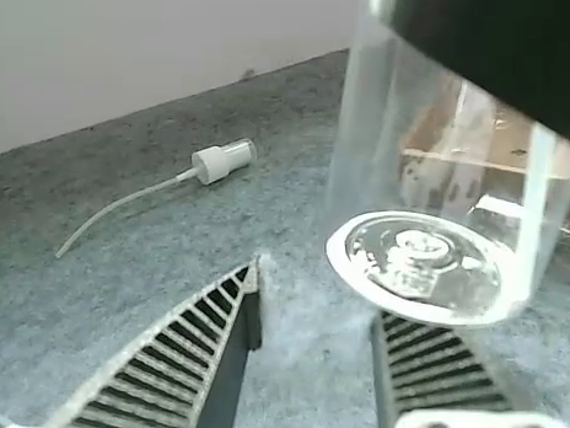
* **depth reading for pixel x=258, y=424 (mm):** 232
* **range to pixel x=36, y=87 (mm):** 427
* **lens-to-pixel x=205, y=197 distance (mm):** 365
